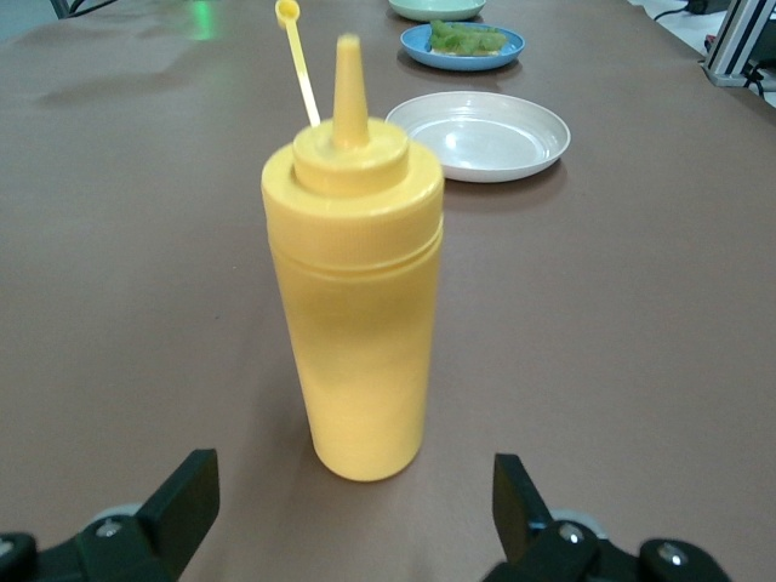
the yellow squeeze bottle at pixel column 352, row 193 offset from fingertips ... Left by 0.1 centimeters; up by 9.1 centimeters; back by 1.7 centimeters.
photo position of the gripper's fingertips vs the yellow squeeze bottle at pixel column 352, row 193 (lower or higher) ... Lower.
